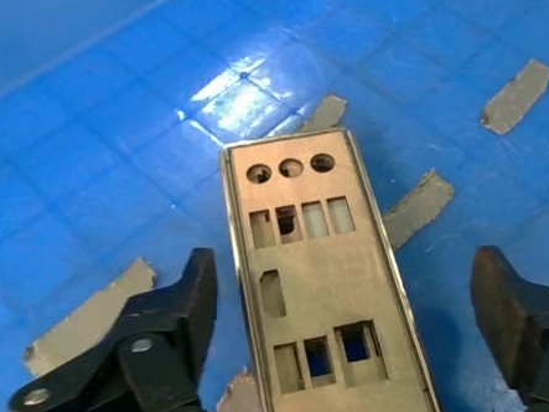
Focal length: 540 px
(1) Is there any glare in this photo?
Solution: Yes, there is a bright reflection on the shiny surface near the top, left of centre.
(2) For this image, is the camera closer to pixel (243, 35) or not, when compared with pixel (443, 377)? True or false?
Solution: false
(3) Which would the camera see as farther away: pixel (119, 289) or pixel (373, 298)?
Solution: pixel (119, 289)
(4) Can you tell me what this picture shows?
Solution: A flat metallic panel with round and rectangular cutouts lies on a shiny surface with strips of tape around it, with dark gripper fingers at the left and right edges.
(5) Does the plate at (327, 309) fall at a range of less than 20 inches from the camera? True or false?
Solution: true
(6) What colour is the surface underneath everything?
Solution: It is bright blue.
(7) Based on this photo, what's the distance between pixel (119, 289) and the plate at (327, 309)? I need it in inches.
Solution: 3.3 inches
